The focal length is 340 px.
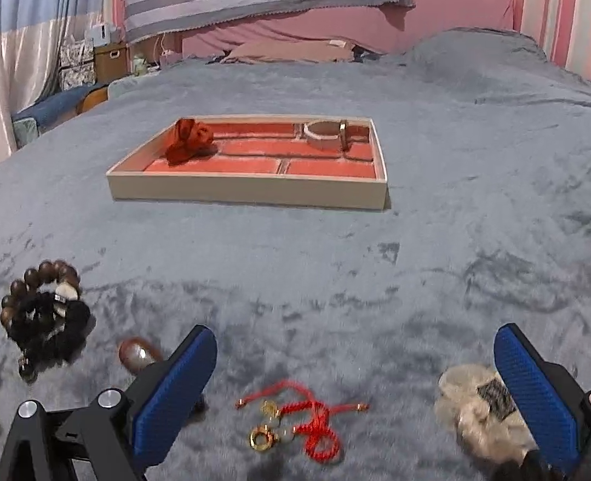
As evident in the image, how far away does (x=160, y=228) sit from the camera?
1.053 feet

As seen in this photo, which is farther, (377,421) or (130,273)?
(130,273)

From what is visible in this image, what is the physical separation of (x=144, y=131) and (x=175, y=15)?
61.58 inches

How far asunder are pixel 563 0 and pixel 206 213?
1.802 m

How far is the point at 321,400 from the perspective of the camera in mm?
176

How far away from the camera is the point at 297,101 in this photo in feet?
2.471

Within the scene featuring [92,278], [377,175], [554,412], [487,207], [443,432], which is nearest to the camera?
[554,412]

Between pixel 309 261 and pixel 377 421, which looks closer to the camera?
pixel 377 421

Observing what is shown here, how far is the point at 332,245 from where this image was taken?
0.294 m

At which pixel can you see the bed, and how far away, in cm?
(517, 241), 27.3 cm

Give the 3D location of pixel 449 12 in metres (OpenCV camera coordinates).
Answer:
(0.814, -1.303, 1.452)

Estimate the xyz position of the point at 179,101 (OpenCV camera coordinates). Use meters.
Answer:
(-0.326, -0.366, 0.826)

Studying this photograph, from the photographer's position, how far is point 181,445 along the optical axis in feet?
0.506

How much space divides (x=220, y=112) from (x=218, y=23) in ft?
4.636

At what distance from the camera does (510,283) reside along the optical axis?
0.235m

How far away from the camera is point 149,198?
0.371 meters

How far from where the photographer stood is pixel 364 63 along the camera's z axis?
1.401 meters

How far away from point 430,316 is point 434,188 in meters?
0.208
